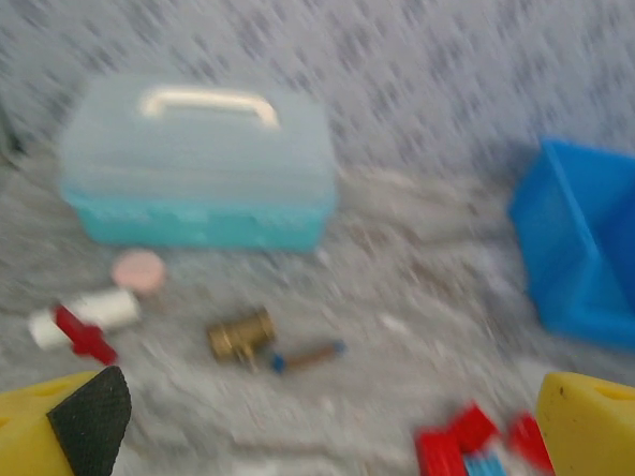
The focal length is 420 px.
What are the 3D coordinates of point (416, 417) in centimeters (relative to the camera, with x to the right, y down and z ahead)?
(9.1, 16.5, 38.3)

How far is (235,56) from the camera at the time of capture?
19.33 inches

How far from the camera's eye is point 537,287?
0.463m

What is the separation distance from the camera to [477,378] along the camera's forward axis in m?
0.417

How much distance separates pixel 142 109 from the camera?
1.353ft

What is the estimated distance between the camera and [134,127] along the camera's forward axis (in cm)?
39.4

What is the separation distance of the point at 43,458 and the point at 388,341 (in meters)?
0.386

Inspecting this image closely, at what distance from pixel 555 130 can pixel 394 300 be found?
1.208ft

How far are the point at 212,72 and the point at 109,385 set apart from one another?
48.1 cm

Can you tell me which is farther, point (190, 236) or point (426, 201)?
point (426, 201)

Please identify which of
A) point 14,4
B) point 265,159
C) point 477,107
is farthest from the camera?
point 477,107

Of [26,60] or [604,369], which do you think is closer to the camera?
[604,369]

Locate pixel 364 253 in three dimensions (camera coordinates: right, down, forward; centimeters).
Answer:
(5.6, 1.9, 50.3)

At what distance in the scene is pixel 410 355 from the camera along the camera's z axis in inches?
16.67

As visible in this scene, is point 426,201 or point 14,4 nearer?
point 14,4

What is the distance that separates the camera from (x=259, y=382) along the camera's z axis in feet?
1.251

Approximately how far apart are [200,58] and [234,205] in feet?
0.659

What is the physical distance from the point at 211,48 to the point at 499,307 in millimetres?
445

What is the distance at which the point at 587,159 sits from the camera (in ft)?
1.775

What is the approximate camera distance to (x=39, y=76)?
19.47 inches

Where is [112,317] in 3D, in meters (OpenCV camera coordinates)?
(-0.180, 0.070, 0.369)

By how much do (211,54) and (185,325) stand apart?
1.012ft

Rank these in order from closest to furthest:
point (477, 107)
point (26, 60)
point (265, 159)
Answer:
point (265, 159)
point (26, 60)
point (477, 107)
